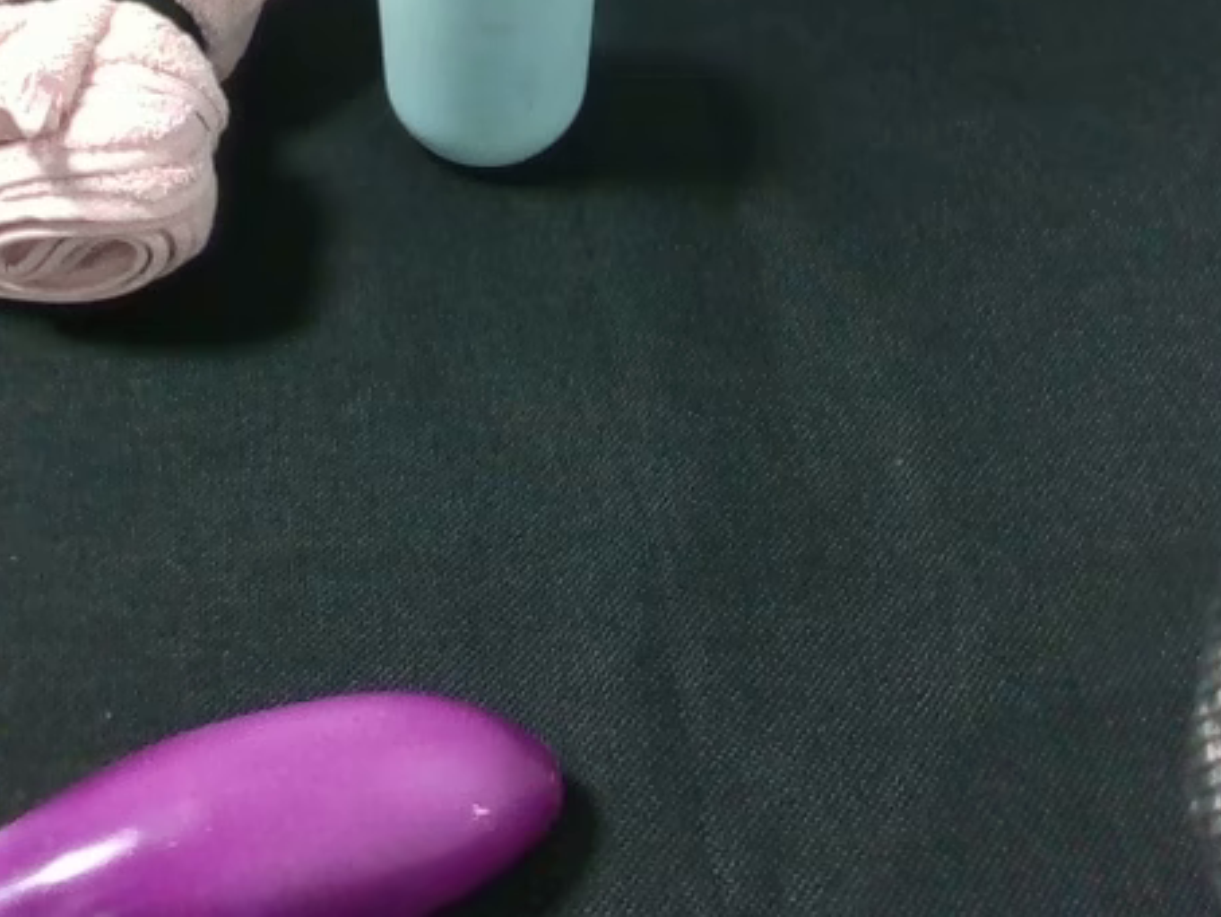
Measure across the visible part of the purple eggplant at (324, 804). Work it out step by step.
True size ≈ 11.2 cm
Opposite edges: (41, 804), (560, 804)
Apparent size = 560 - 41 = 519 px
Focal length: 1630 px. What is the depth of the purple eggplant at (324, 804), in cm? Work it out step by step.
Depth = focal length × true size / apparent size = 1630 × 11.2 / 519 = 35.2 cm
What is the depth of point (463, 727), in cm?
36.6
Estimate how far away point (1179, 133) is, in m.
0.558
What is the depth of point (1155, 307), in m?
0.506
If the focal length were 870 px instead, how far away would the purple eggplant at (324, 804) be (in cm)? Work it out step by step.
Depth = focal length × true size / apparent size = 870 × 11.2 / 519 = 18.8 cm
